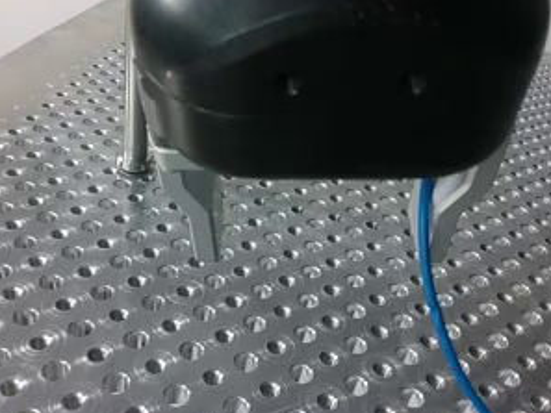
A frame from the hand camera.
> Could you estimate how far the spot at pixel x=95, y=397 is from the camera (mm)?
Depth: 178 millimetres.
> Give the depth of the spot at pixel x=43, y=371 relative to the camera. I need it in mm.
Its depth is about 183 millimetres.
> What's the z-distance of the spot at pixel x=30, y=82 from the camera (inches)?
14.7 inches or so.
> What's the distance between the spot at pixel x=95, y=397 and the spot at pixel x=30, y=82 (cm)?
roughly 26.1 centimetres
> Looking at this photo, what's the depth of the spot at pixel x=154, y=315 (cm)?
The spot at pixel x=154, y=315 sits about 21.3 centimetres away.
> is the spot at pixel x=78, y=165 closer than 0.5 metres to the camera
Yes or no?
Yes
